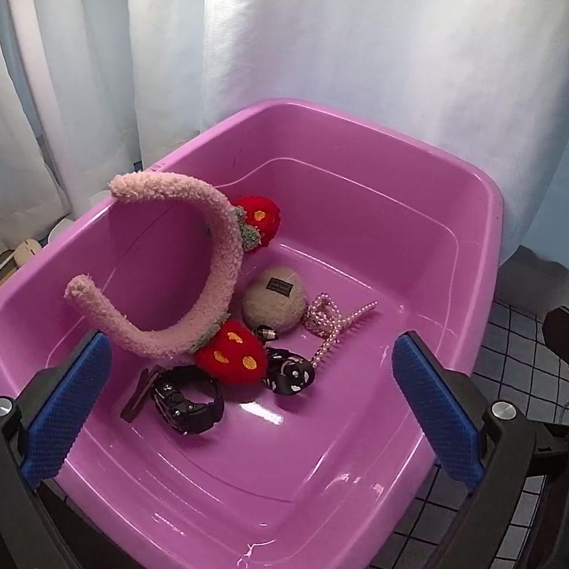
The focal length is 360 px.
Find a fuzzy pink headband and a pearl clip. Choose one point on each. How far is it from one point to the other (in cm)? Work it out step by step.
Fuzzy pink headband: at (221, 263), depth ≈ 31.2 cm
Pearl clip: at (333, 319), depth ≈ 33.3 cm
Difference in the image plane ≈ 11.8 cm
Depth difference = 33.3 - 31.2 = 2.1 cm
Distance = √(difference in the image plane² + depth difference²) = √(11.8² + 2.1²) = 12.0 cm
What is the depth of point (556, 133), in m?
0.188
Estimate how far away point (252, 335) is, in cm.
30.4
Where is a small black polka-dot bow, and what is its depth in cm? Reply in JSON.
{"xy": [291, 372], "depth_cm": 29.0}
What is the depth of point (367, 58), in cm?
30.1
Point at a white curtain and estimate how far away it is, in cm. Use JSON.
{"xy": [371, 16], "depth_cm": 27.2}
